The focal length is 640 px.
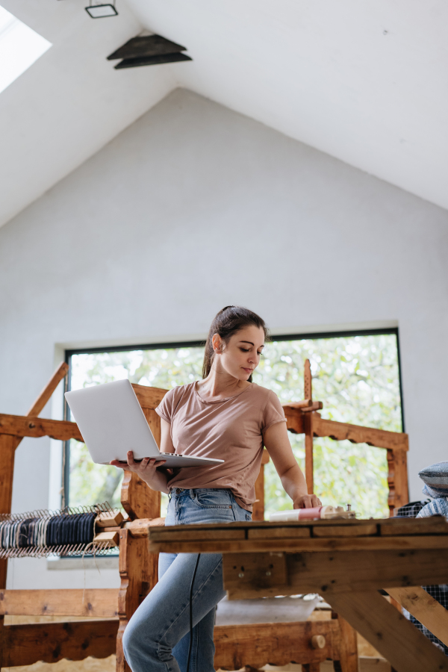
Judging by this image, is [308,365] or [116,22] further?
[116,22]

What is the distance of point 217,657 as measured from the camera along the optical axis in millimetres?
2434

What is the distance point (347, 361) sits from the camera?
4203 millimetres

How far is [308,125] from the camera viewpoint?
407 centimetres

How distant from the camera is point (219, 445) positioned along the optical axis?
1.59m

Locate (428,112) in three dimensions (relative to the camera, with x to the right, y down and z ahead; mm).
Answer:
(989, -1082, 3115)

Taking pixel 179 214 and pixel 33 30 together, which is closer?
pixel 33 30

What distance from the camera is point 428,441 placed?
3801 mm

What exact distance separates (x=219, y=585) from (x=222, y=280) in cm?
300

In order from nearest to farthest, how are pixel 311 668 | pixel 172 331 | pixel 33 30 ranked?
pixel 311 668 < pixel 33 30 < pixel 172 331

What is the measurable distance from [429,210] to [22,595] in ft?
10.4

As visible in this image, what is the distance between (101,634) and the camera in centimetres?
275

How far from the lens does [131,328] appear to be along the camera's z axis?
437 cm

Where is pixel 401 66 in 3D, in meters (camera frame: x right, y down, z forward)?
(0.79, -1.20, 2.86)

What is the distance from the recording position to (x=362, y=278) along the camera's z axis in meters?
4.08

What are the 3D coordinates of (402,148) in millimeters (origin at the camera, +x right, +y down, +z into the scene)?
(1006, -1052, 3619)

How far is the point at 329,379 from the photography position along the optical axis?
13.8 ft

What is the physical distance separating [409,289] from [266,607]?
216cm

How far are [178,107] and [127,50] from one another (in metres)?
0.69

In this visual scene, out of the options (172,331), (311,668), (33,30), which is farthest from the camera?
(172,331)

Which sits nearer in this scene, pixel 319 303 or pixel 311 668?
pixel 311 668

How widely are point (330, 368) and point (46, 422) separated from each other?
1.98m

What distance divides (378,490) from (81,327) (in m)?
2.26
